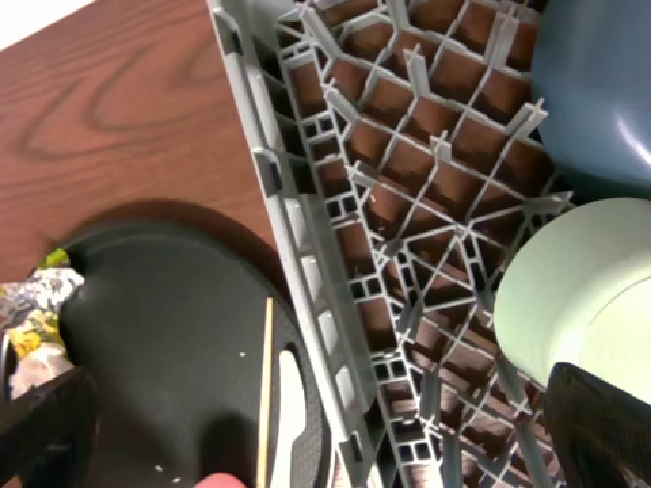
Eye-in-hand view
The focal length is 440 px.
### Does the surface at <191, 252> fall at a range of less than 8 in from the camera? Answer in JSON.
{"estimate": false}

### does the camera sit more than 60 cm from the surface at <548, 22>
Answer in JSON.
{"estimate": false}

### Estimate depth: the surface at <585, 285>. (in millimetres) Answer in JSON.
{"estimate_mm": 202}

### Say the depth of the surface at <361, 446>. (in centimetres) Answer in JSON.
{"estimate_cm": 28.8}

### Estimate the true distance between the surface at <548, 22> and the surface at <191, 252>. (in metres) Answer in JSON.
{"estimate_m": 0.318}

